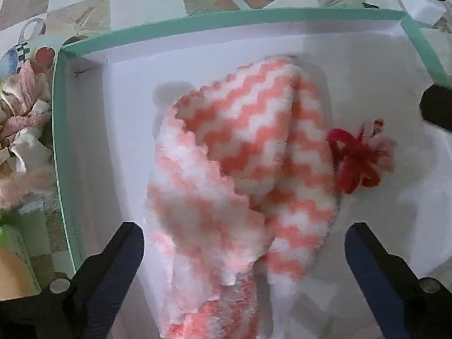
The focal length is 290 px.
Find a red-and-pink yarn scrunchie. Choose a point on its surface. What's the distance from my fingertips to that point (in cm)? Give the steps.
Where the fingertips would meet: pixel (241, 224), depth ≈ 13.1 cm
Red-and-pink yarn scrunchie: pixel (361, 157), depth ≈ 17.3 cm
Ahead = object depth - fingertip depth = 17.3 - 13.1 = 4.2 cm
Right of the fingertips ≈ 7.5 cm
Down from the fingertips ≈ -2.9 cm
Distance = sqrt(ahead^2 + right^2 + down^2) = sqrt(4.2^2 + 7.5^2 + (-2.9)^2) = 9.1 cm
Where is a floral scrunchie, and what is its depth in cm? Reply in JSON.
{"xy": [10, 130], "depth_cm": 13.7}
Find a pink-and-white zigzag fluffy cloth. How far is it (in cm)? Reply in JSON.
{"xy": [244, 183], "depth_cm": 14.7}
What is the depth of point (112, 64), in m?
0.186
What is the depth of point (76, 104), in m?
0.170
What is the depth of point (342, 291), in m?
0.164
